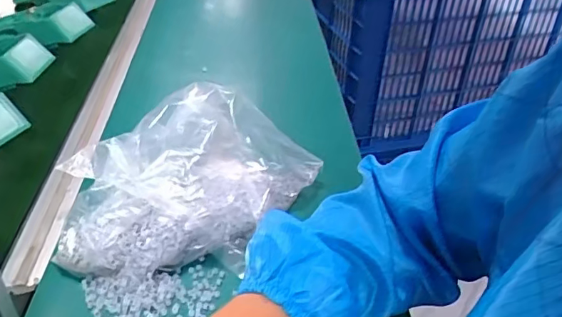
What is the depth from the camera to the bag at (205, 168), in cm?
47.6
